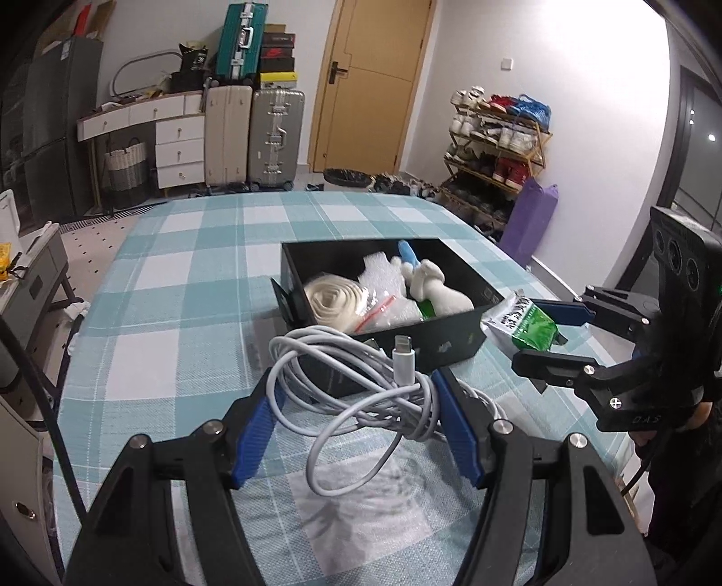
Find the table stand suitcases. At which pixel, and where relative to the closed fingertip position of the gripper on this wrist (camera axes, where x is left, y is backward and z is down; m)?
(275, 135), offset (0.552, -1.392, -1.115)

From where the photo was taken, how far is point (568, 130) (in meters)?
1.009

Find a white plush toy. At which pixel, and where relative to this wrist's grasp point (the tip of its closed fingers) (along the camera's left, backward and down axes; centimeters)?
(440, 293), offset (-7.5, -12.1, -4.1)

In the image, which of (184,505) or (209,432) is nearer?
(209,432)

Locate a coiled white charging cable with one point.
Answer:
[361,397]

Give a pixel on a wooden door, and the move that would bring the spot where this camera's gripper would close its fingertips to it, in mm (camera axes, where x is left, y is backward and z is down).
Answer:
[374, 81], offset (-127, -1750, -1961)

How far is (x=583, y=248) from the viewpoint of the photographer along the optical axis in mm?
1145

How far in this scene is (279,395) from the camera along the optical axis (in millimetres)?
102

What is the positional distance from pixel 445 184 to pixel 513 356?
191.5cm

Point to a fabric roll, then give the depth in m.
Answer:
(329, 302), 0.235 m

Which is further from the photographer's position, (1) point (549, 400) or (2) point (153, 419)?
(1) point (549, 400)

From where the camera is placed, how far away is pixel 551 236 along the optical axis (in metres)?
1.325

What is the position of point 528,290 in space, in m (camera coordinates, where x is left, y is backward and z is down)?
(-0.289, -0.413, -0.017)

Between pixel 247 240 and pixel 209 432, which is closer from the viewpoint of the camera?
pixel 209 432

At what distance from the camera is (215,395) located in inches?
7.28

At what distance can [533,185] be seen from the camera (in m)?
1.147

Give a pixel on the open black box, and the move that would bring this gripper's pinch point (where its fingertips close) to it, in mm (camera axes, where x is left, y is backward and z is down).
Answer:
(451, 347), offset (-80, -101, 7)

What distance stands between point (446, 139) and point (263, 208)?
2123 millimetres

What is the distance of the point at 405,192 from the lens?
1928 mm

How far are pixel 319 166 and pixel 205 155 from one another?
1104mm

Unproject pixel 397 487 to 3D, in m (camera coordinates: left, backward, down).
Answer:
(-0.026, -0.157, 0.128)

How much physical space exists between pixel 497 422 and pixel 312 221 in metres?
0.437

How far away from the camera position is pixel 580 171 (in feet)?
3.407
